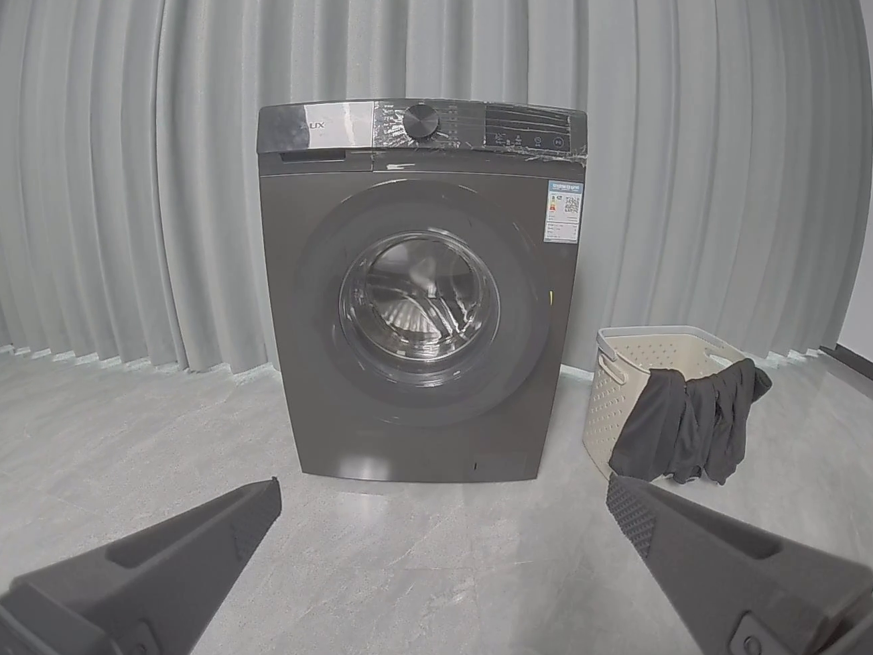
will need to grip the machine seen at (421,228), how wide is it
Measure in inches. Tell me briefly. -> Probably around 23 inches.
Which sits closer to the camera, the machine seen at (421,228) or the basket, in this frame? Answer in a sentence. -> The machine is closer.
